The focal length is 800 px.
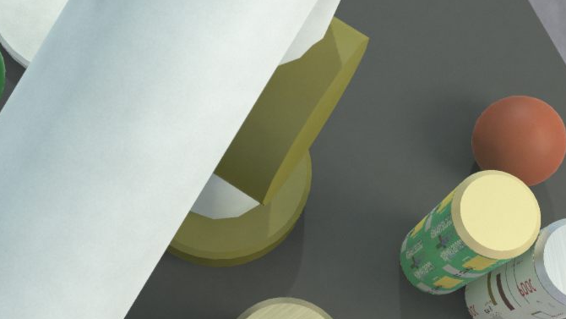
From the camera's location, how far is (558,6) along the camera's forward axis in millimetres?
1226

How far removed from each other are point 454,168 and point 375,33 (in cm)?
12.5

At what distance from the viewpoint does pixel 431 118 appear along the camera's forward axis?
61.9 centimetres

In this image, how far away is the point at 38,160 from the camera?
255mm

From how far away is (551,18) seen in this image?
1.255 metres

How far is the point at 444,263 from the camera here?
0.498m

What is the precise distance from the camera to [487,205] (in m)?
0.458

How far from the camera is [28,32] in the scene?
1.952 feet

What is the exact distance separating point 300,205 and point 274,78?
0.211m

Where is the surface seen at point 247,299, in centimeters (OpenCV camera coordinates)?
(-2.5, 9.9, 56.1)

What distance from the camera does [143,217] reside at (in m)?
0.266

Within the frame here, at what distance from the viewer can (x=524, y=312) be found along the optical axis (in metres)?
0.494

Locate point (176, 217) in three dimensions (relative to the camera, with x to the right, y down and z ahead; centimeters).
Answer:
(-3.7, 2.0, 28.1)

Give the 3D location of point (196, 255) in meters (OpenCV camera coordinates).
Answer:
(-0.058, 0.064, 0.536)

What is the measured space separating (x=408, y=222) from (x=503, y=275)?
0.341ft

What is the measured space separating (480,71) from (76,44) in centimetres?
43.9
